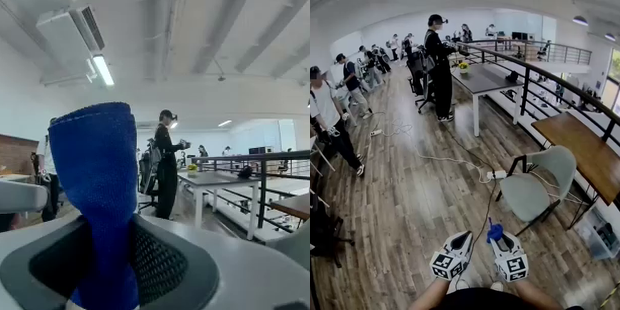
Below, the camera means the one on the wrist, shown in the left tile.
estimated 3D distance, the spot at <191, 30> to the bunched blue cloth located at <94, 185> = 3.9 m.
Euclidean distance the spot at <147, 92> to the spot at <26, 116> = 3.6 m.
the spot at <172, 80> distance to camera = 4.7 m.
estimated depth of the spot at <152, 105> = 4.9 m.
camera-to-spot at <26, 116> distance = 2.3 m.
